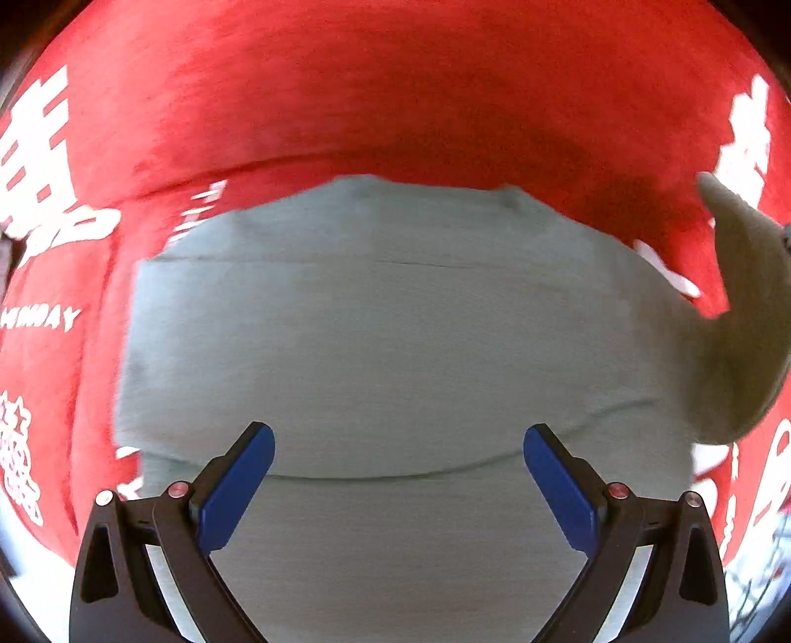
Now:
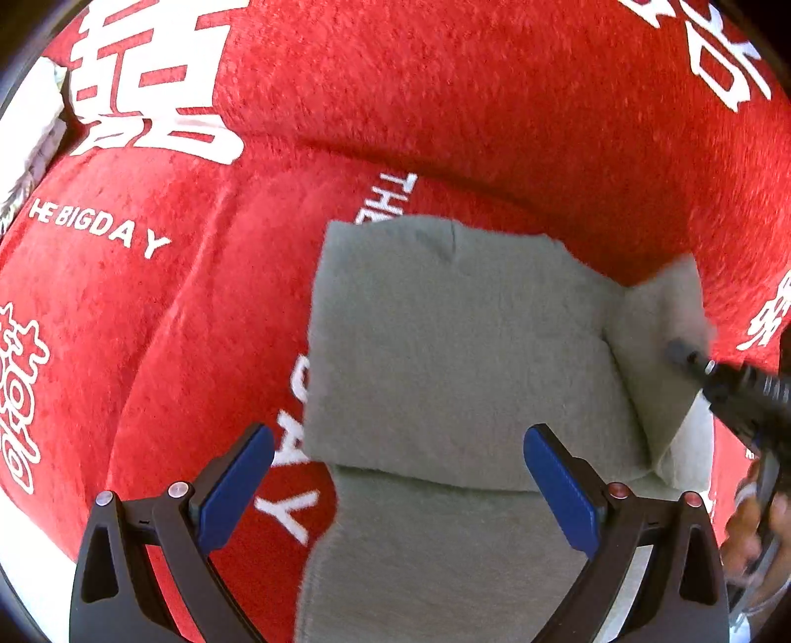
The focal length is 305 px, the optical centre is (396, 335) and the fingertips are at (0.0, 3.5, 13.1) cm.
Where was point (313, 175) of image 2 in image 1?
[152, 220]
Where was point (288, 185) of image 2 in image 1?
[139, 237]
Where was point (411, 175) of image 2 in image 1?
[216, 184]
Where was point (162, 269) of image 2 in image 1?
[78, 334]
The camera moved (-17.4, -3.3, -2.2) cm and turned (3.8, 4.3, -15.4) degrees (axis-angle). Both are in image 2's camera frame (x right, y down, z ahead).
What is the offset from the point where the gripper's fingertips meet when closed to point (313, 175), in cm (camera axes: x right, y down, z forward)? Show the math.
Same point in image 1: (152, 220)
Lens distortion: too large to triangulate
Depth ≈ 26.0 cm
Right of the camera ≈ -8.1 cm
Down from the camera ≈ -15.5 cm
From the fingertips = (right, down, depth) - fingertips = (-8.1, -15.5, 26.0) - (0.0, 3.5, 13.1) = (-8.1, -19.0, 12.9) cm
Would closing now pinch that exact spot? no
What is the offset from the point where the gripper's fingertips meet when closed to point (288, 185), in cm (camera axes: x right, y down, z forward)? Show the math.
Same point in image 1: (139, 237)
Lens distortion: too large to triangulate
Depth ≈ 25.2 cm
Right of the camera ≈ -10.3 cm
Down from the camera ≈ -14.2 cm
From the fingertips = (right, down, depth) - fingertips = (-10.3, -14.2, 25.2) - (0.0, 3.5, 13.1) = (-10.3, -17.7, 12.1) cm
Would closing now pinch that exact spot? no
